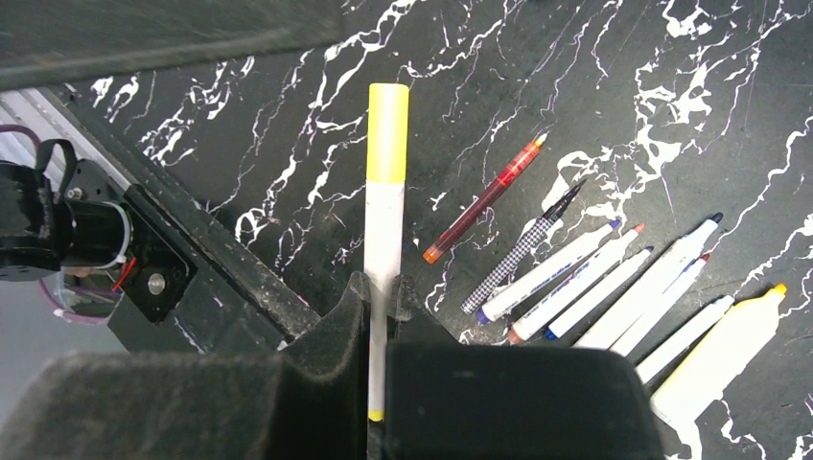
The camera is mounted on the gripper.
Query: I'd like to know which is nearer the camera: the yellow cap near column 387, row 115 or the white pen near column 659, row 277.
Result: The yellow cap
